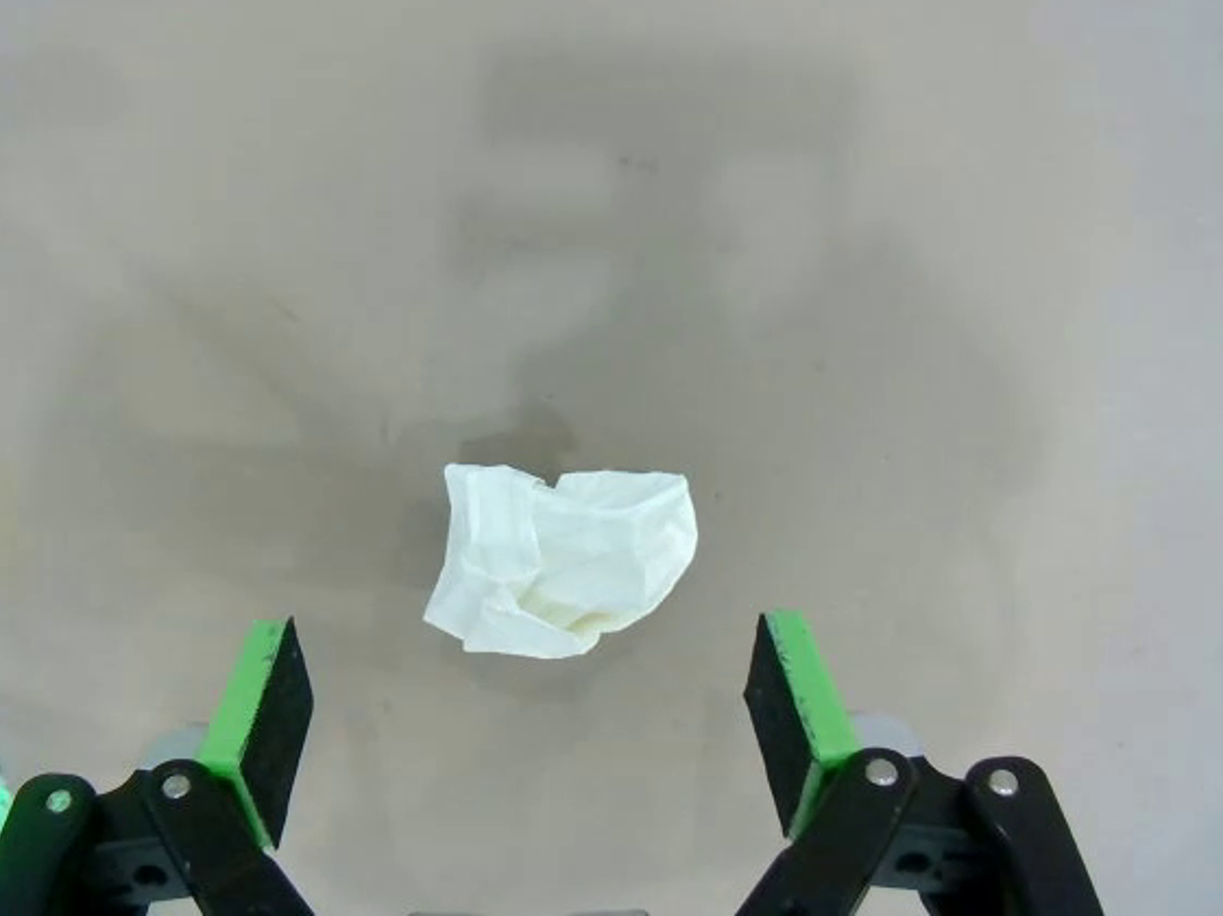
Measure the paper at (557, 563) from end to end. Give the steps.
Real size ≈ 5.0 cm
Edges: (445, 558), (683, 569)
Apparent size = √((683 − 445)² + (569 − 558)²) = 238 px
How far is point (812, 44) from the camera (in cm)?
15.0
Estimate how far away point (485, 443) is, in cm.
17.7
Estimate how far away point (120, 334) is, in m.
0.179
